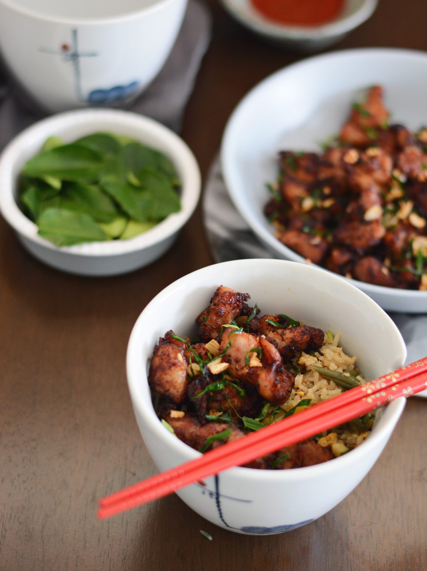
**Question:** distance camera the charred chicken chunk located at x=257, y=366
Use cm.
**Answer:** 35.7 cm.

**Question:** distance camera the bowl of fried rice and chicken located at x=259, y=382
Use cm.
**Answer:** 35.5 cm.

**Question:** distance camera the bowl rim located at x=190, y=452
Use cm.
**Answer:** 31.4 cm.

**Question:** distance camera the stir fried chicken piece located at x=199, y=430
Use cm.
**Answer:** 34.1 cm.

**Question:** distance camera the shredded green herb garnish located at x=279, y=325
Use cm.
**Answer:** 38.3 cm.

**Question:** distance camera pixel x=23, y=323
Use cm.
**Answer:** 46.6 cm.

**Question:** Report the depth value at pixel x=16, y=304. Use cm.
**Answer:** 47.5 cm.

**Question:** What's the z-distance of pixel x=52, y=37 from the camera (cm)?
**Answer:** 48.8 cm.

